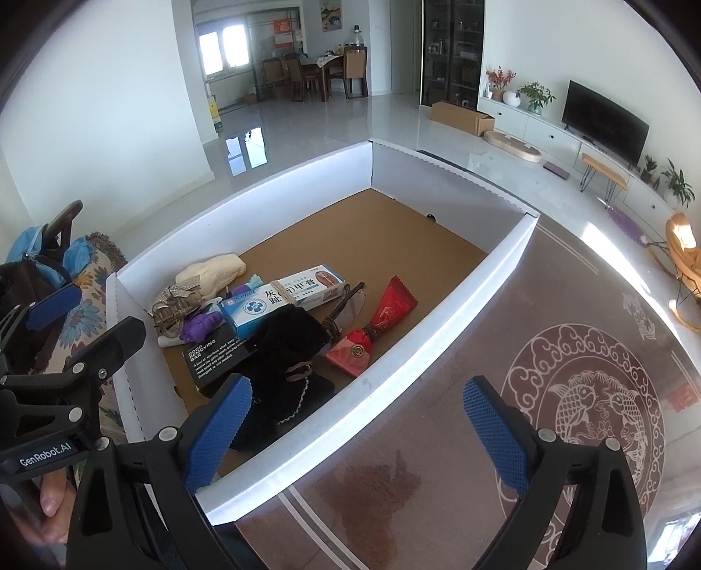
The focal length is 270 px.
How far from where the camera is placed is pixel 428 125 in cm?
232.2

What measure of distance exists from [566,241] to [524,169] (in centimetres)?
192.5

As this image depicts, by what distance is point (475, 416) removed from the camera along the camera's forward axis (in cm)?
9.1

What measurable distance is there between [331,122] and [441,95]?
1378 millimetres

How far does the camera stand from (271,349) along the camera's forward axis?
0.747 ft

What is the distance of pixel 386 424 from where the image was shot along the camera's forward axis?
233 mm

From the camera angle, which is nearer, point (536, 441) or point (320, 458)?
point (536, 441)

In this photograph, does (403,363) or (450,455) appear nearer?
(403,363)

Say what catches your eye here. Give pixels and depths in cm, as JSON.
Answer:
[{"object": "dark patterned tabletop", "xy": [570, 394], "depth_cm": 22.5}]

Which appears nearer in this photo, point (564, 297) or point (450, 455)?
point (450, 455)

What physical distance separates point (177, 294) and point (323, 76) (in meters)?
4.292

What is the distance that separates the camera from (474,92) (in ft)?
6.783

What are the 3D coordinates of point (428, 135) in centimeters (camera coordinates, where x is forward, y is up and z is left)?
(211.7, 154.8, -69.3)

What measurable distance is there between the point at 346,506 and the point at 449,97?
3.512m

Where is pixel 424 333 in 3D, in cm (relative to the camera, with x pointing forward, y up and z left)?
(18.3, -2.2, -4.9)

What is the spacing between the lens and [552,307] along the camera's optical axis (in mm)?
300

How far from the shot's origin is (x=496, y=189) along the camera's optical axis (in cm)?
30.1

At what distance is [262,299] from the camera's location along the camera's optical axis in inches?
10.38
